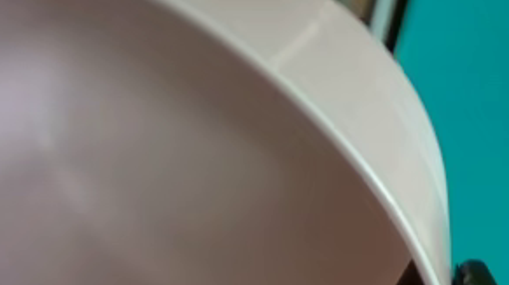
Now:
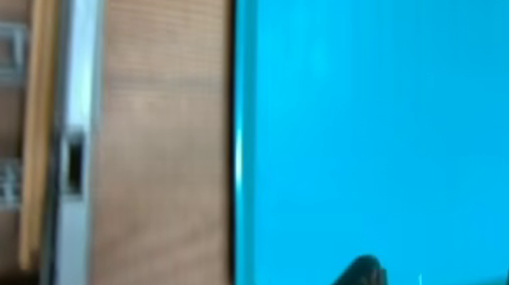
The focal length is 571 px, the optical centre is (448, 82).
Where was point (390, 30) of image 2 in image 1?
[473, 141]
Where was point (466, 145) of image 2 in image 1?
[501, 251]
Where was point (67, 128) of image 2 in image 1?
hidden
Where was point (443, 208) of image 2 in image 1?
out of view
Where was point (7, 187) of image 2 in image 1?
hidden
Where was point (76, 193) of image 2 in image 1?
out of view
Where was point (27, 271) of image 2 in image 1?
out of view
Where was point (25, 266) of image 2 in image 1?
out of view
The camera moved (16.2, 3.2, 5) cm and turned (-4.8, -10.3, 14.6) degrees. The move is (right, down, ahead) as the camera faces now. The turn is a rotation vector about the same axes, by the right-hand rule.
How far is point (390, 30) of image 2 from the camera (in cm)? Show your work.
Same point in image 1: (473, 141)
Lens distortion: small
With the camera's turn undone = (473, 141) rotated by (4.8, 10.3, -14.6) degrees = (585, 73)
Shift in x = 585 − 390 = 195 px
Pixels from centre = 585 − 448 = 137 px
Depth = (focal length × move right − pixels from centre × move ahead) ÷ shift = (571 × 16.2 − 137 × 5) ÷ 195 = (9250.2 − 685) ÷ 195 = 8565.2 ÷ 195 = 43.9 cm
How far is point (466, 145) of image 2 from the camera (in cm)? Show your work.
Same point in image 1: (501, 251)
Lens distortion: small
With the camera's turn undone = (501, 251) rotated by (4.8, 10.3, -14.6) degrees = (641, 174)
Shift in x = 641 − 466 = 175 px
Pixels from centre = 641 − 448 = 193 px
Depth = (focal length × move right − pixels from centre × move ahead) ÷ shift = (571 × 16.2 − 193 × 5) ÷ 175 = (9250.2 − 965) ÷ 175 = 8285.2 ÷ 175 = 47.3 cm
